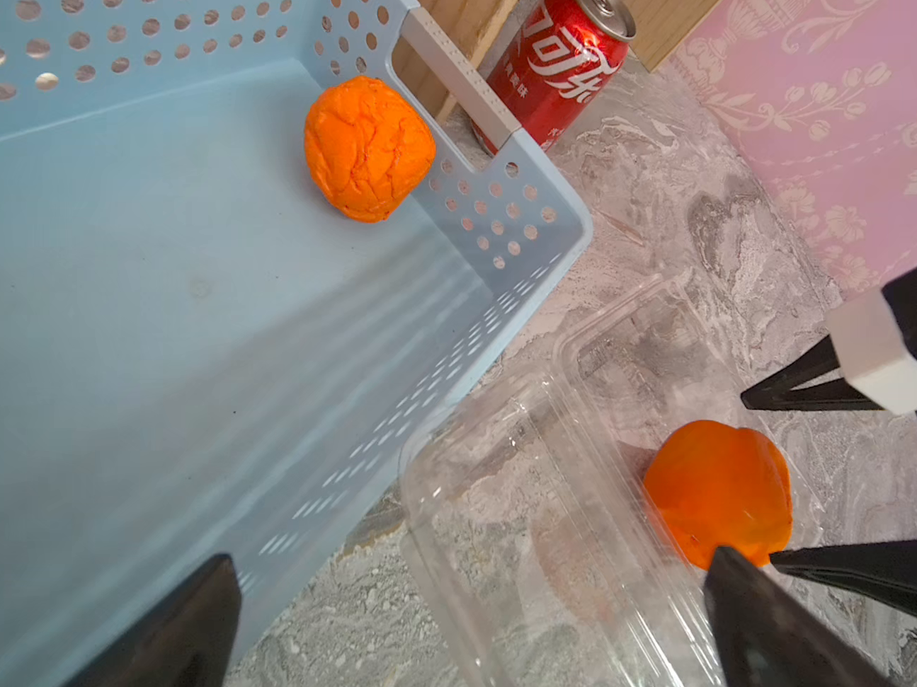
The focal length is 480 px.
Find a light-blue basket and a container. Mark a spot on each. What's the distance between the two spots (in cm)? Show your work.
Light-blue basket: pixel (128, 369), depth ~ 19.2 cm
Container: pixel (567, 51), depth ~ 28.7 cm
Offset across the image ~ 25.7 cm
Depth offset = 28.7 - 19.2 = 9.5 cm
Total distance = sqrt(offset across the image**2 + depth offset**2) = sqrt(25.7**2 + 9.5**2) = 27.4 cm
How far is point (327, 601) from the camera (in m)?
0.194
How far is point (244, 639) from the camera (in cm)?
11.1
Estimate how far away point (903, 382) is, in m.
0.168
